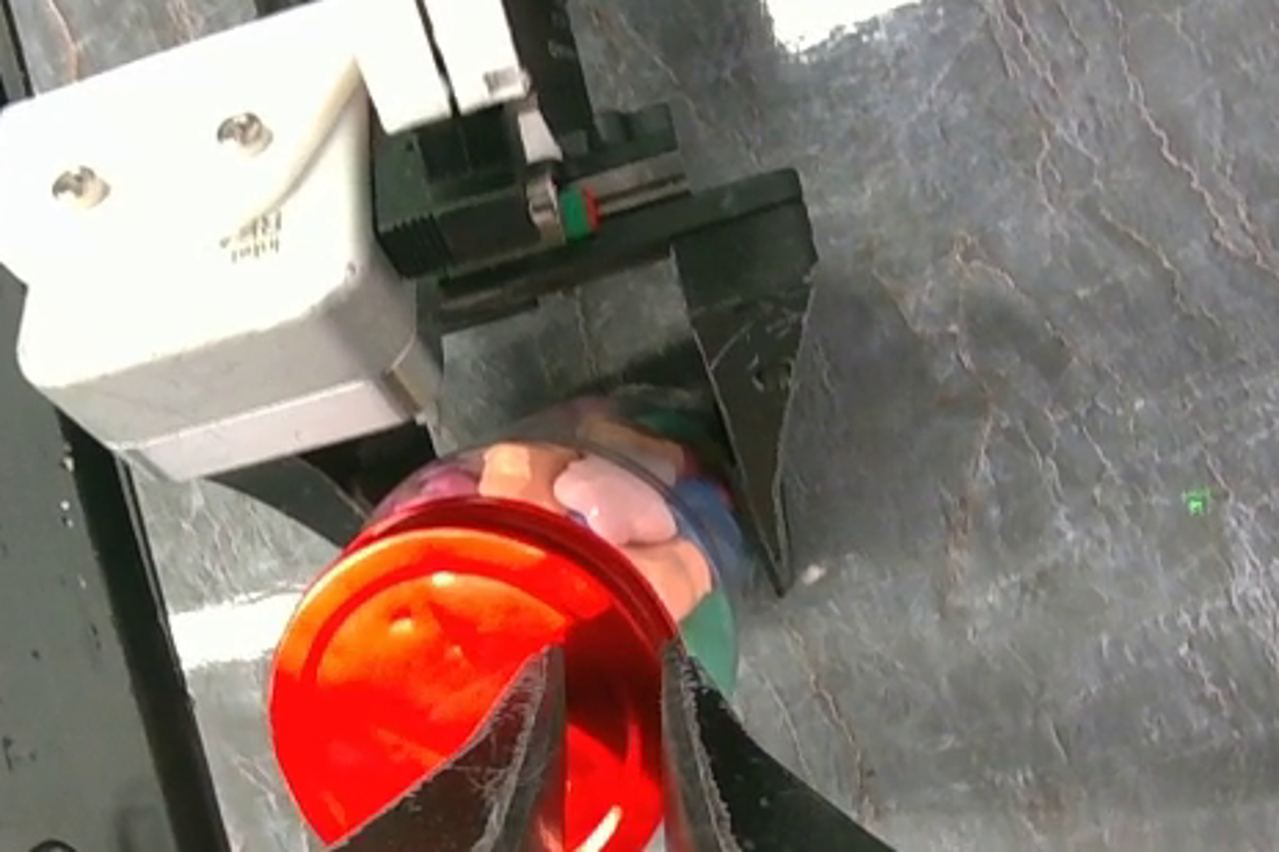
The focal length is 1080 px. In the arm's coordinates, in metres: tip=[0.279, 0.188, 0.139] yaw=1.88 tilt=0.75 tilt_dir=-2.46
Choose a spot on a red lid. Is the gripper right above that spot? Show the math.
Red lid: pixel (406, 641)
Going straight down, the gripper lands at: (616, 687)
Offset right in the image: about -0.030 m
Offset up in the image: about 0.005 m
Image right, in the arm's axes = (cos(yaw), sin(yaw)) = (cos(1.88), sin(1.88)) = (-0.304, 0.953)
Image up, in the arm's axes = (-sin(yaw), cos(yaw)) = (-0.953, -0.304)
Move = offset right * image right + offset up * image up = -0.030 * (-0.304, 0.953) + 0.005 * (-0.953, -0.304) = (0.004, -0.030) m
New position = tip + move = (0.279, 0.188) + (0.004, -0.030) = (0.283, 0.158) m
Length of the move = sqrt(0.004^2 + (-0.030)^2) = 0.030 m
Lined up (within 0.02 m)? 0.030 >= 0.02, so no
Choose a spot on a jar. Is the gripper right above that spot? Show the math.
Jar: pixel (585, 530)
Going straight down, the gripper lands at: (616, 687)
Offset right in the image: about -0.007 m
Offset up in the image: about 0.020 m
Image right, in the arm's axes = (cos(yaw), sin(yaw)) = (cos(1.88), sin(1.88)) = (-0.304, 0.953)
Image up, in the arm's axes = (-sin(yaw), cos(yaw)) = (-0.953, -0.304)
Move = offset right * image right + offset up * image up = -0.007 * (-0.304, 0.953) + 0.020 * (-0.953, -0.304) = (-0.017, -0.013) m
New position = tip + move = (0.279, 0.188) + (-0.017, -0.013) = (0.262, 0.175) m
Length of the move = sqrt((-0.017)^2 + (-0.013)^2) = 0.021 m
Lined up (within 0.02 m)? 0.021 >= 0.02, so no
